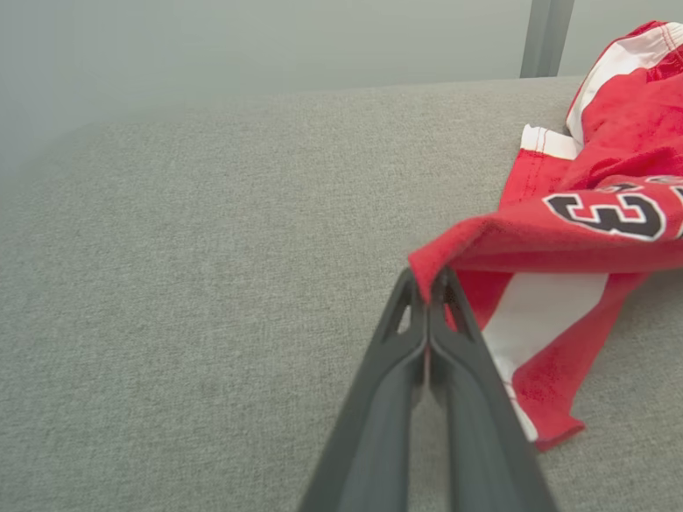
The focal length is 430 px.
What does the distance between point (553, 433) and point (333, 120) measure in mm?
291

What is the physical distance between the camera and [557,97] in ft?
1.209

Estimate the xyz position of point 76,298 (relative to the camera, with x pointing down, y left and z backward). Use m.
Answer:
(0.023, 0.138, -0.244)

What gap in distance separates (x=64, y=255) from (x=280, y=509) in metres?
0.203

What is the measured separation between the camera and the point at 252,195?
0.949 ft

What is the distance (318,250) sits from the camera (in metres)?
0.244

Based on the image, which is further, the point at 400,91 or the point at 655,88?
the point at 400,91

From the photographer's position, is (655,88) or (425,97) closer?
(655,88)

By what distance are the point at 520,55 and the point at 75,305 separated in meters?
0.720

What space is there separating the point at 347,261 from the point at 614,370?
5.56 inches

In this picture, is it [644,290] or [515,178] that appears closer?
[644,290]

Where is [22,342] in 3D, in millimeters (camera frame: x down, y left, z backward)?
(42, 155, -228)

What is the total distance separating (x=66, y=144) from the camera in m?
0.407

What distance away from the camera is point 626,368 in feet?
0.569

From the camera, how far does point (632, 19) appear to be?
2.098ft

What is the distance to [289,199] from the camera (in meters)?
0.281

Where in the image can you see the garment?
(661, 180)

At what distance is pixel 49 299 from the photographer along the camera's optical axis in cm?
24.7
